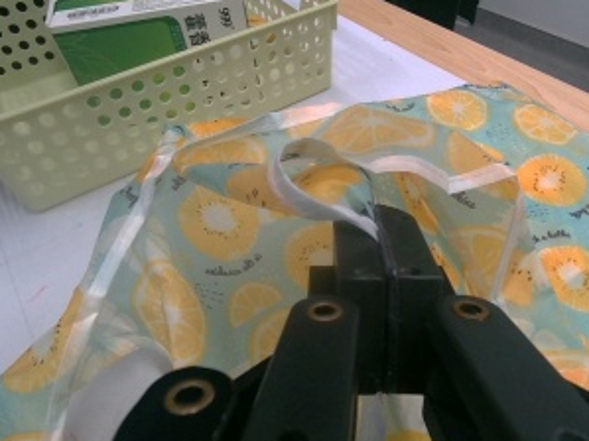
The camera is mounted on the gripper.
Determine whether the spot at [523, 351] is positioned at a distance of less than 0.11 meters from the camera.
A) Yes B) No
A
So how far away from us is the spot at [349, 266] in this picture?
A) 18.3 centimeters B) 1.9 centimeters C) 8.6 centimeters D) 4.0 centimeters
C
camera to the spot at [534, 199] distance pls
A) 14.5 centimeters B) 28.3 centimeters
B
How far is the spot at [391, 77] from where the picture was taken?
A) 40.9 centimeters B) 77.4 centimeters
A
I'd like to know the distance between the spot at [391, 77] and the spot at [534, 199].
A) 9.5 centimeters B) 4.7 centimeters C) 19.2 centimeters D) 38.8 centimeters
C
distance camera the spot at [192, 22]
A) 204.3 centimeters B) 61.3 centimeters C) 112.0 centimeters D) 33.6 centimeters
D
